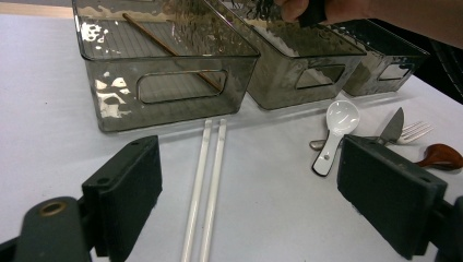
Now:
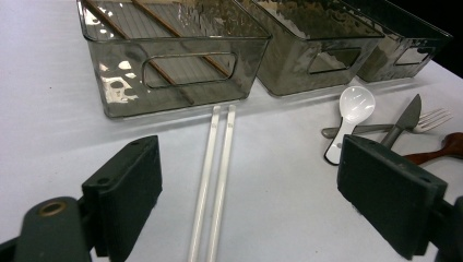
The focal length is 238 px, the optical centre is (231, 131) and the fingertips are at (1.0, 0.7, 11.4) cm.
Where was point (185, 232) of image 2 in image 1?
[177, 243]
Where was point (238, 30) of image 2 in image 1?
[229, 47]
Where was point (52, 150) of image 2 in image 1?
[47, 164]
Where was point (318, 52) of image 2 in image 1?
[305, 69]
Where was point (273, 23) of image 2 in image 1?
[261, 41]
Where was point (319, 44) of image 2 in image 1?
[305, 61]
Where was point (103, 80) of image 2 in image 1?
[98, 96]
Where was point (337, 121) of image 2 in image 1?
[324, 134]
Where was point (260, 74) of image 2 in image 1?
[250, 89]
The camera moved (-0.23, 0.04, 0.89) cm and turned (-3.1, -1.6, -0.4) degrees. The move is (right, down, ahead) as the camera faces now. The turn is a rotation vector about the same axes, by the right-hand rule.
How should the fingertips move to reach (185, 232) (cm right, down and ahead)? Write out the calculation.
In image 1: (177, 243)
Lens distortion: small
With the camera's turn undone = (177, 243) rotated by (3.1, 1.6, 0.4) degrees = (184, 227)
Disparity in y = 227 - 232 = -5 px, too small to triangulate
Depth by eye: about 16.0 cm
Right of the camera = (x - centre x) * depth / focal length = (185 - 231) * 16.0 / 238 = -3.1 cm
Down from the camera = (y - centre y) * depth / focal length = (232 - 131) * 16.0 / 238 = 6.8 cm
From the fingertips = (right, down, depth) - fingertips = (-3.1, 6.8, 16.0) - (1.0, 0.7, 11.4) = (-4.1, 6.1, 4.6) cm
Between the fingers? no
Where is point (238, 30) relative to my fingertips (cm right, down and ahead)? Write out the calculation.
In image 1: (229, 47)
Lens distortion: small
With the camera's turn undone = (229, 47) rotated by (3.1, 1.6, 0.4) degrees = (236, 32)
Disparity in x = 236 - 238 = -2 px, too small to triangulate
Depth by eye: about 26.9 cm
Right of the camera = (x - centre x) * depth / focal length = (238 - 231) * 26.9 / 238 = 0.8 cm
Down from the camera = (y - centre y) * depth / focal length = (30 - 131) * 26.9 / 238 = -11.4 cm
From the fingertips = (right, down, depth) - fingertips = (0.8, -11.4, 26.9) - (1.0, 0.7, 11.4) = (-0.2, -12.1, 15.5) cm
Between the fingers? no
